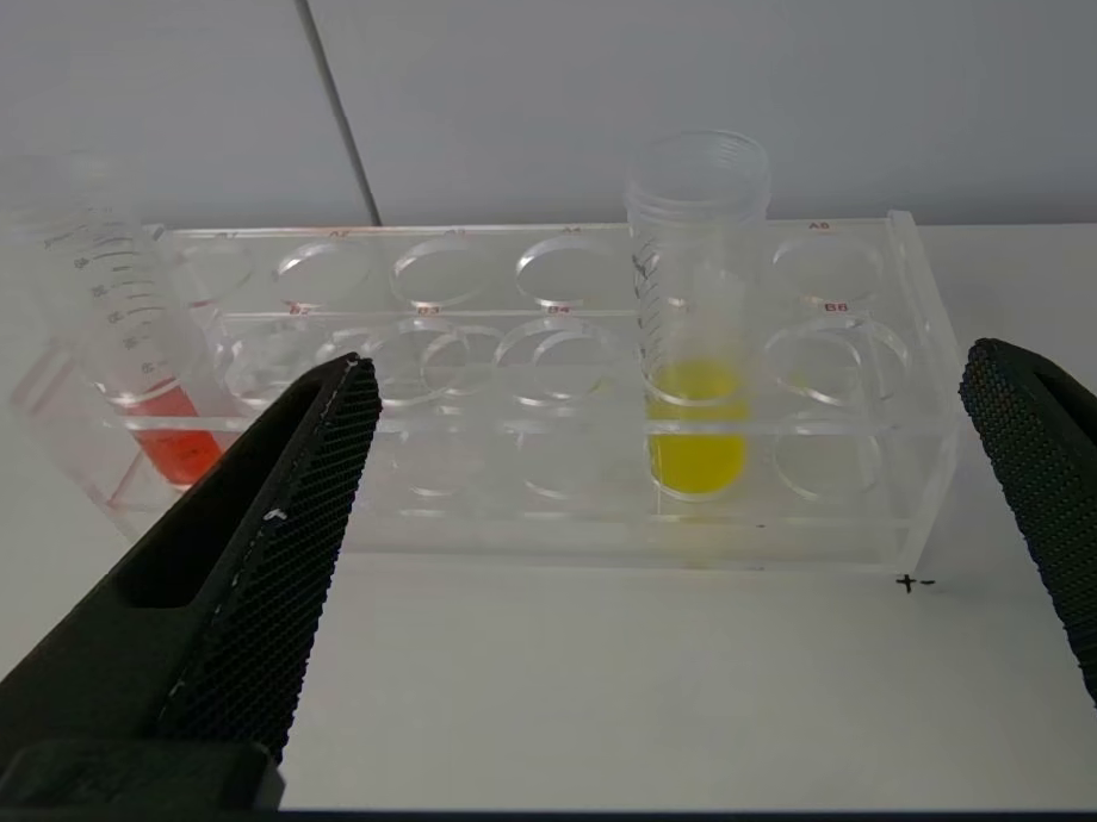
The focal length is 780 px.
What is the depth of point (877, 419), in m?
0.180
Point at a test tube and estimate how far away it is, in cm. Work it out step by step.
Location: (56, 212)
Endpoints: (51, 328), (160, 263)
Apparent size = √((160 - 51)² + (328 - 263)²) = 127 px
Actual size ≈ 2.9 cm
Depth = focal length × actual size / apparent size = 780 × 2.9 / 127 = 17.8 cm
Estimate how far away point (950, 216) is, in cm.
35.3
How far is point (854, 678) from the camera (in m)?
0.208
